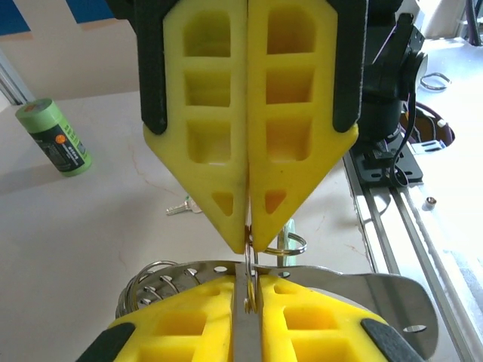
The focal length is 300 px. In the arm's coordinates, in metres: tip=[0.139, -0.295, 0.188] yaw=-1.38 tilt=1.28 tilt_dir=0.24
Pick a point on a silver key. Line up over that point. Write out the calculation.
Silver key: at (179, 208)
Spot straight below the gripper: (246, 290)
Error right in the image ≈ -0.110 m
Error up in the image ≈ 0.200 m
Image right, in the arm's axes = (cos(yaw), sin(yaw)) = (cos(-1.38), sin(-1.38)) = (0.190, -0.982)
Image up, in the arm's axes = (-sin(yaw), cos(yaw)) = (0.982, 0.190)
Move = error right * image right + error up * image up = -0.110 * (0.190, -0.982) + 0.200 * (0.982, 0.190) = (0.176, 0.146) m
Goal = tip + move = (0.139, -0.295) + (0.176, 0.146) = (0.315, -0.149) m
Distance to move = sqrt(0.176^2 + 0.146^2) = 0.229 m
Already lined up (within 0.02 m)? 0.229 >= 0.02, so no
